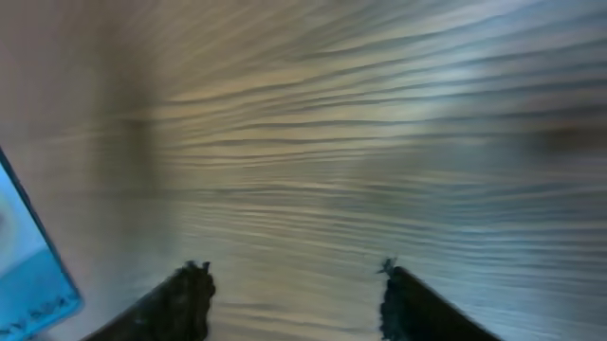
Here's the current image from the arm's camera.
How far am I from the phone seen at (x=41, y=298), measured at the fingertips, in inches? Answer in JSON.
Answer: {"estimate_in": 7.9}
